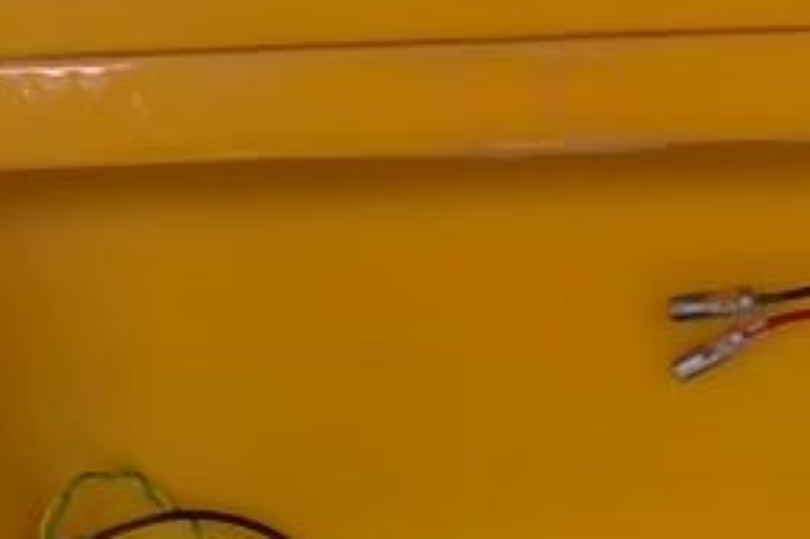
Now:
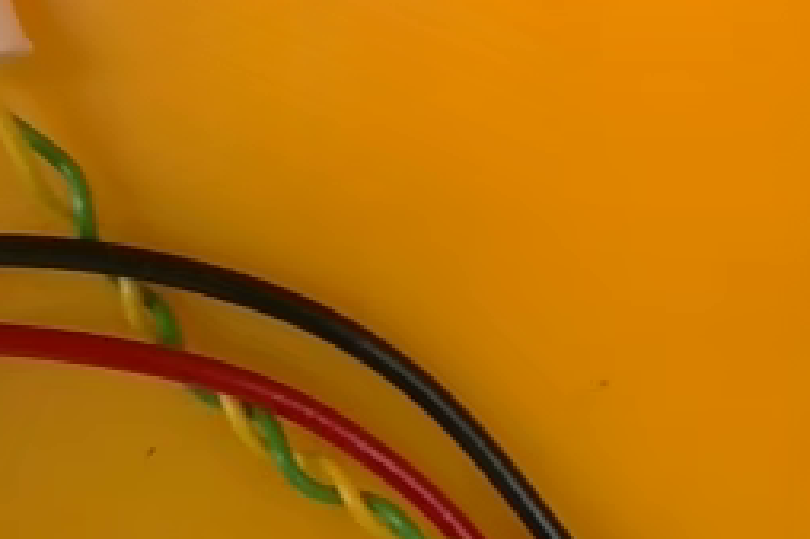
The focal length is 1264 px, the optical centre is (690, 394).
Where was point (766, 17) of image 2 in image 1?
out of view
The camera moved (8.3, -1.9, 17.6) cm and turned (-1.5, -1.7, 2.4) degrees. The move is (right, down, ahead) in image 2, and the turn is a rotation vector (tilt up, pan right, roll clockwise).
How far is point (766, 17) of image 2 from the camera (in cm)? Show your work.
In image 1: out of view, so can't triangulate
Estimated depth: about 7.5 cm
